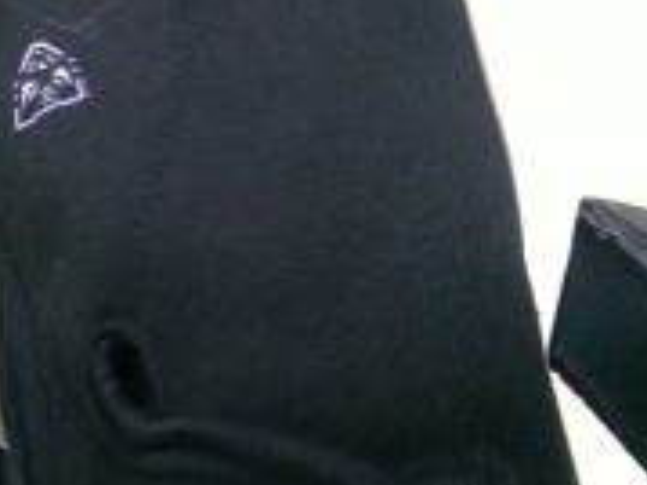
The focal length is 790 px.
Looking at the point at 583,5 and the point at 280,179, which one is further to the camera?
the point at 583,5

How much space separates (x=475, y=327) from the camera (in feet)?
0.442

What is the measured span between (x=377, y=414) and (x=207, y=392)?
0.027 meters

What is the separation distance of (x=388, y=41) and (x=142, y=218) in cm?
5.5

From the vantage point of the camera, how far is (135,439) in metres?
0.124

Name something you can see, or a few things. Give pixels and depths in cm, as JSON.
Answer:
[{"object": "black glove", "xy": [262, 233], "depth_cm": 13.4}]

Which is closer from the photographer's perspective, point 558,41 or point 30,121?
point 30,121

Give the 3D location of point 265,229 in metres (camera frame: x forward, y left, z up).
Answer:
(0.134, 0.010, 0.002)

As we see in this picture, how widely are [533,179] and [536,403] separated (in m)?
0.052

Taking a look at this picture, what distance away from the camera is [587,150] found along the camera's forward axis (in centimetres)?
16.9

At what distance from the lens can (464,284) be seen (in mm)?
136

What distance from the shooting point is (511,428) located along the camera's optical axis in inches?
5.17

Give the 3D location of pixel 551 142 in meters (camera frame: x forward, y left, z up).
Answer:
(0.169, -0.044, 0.020)

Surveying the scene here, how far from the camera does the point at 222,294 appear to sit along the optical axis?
0.132m

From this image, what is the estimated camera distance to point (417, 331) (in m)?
0.133

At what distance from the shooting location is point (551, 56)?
17.4 centimetres
